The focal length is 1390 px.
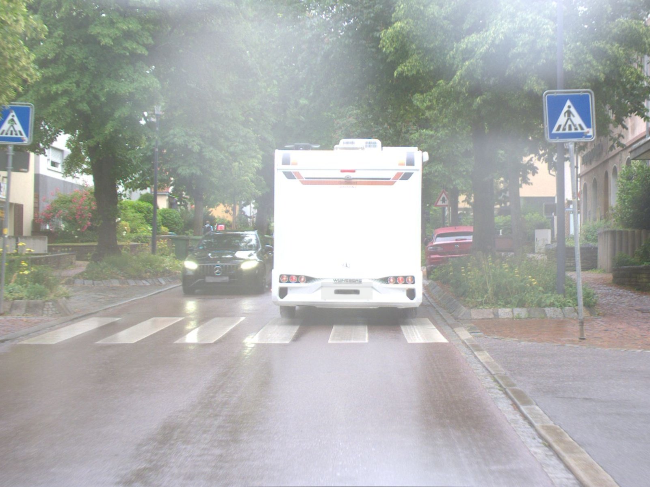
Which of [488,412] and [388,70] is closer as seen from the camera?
[488,412]

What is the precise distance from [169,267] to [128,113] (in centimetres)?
619

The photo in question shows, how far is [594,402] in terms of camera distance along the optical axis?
457 inches

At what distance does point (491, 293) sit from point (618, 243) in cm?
1609

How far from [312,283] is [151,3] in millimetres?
14179

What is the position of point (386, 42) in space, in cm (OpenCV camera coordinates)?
(128, -413, 2864)

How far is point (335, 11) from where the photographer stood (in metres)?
27.8

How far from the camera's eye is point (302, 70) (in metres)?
33.2

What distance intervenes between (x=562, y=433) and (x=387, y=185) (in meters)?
10.7

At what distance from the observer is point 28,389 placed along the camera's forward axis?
1284 cm

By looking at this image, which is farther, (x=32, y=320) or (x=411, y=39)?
(x=411, y=39)

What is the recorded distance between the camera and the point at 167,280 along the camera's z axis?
114 ft

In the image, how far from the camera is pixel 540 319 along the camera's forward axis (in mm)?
21648

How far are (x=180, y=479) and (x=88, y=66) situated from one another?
81.5 ft

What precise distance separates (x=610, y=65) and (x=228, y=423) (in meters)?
15.6

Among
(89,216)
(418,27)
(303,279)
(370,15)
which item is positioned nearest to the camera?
(303,279)

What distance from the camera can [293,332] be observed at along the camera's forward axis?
20.1m

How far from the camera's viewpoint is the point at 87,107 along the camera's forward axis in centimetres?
3279

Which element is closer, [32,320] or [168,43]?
[32,320]

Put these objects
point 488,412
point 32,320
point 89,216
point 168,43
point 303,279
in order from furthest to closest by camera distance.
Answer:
point 89,216, point 168,43, point 32,320, point 303,279, point 488,412

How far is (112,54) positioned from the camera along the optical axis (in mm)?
32392

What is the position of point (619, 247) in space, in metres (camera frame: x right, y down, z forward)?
(8.17, 0.12, 38.43)

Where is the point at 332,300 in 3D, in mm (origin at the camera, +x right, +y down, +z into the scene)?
(102, 820, 20266)
